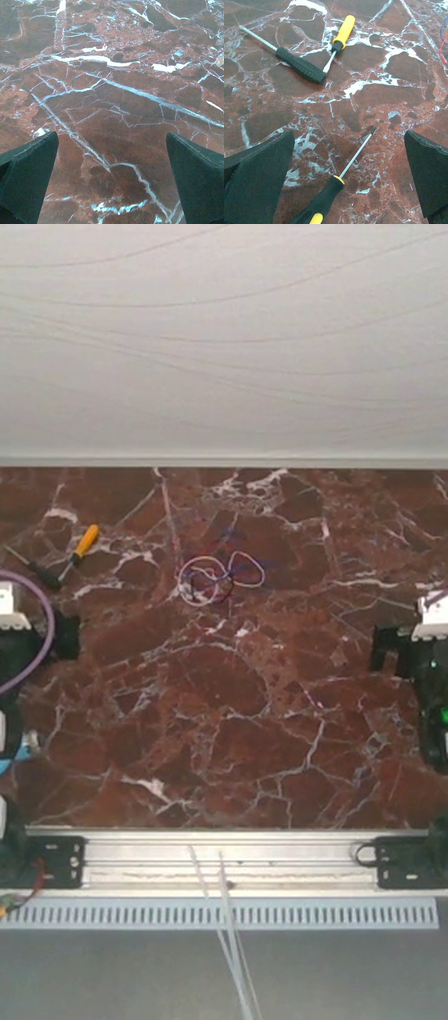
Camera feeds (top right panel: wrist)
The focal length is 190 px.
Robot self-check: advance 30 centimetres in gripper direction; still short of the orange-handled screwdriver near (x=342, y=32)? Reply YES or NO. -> NO
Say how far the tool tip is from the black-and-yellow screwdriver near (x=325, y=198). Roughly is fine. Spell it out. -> six centimetres
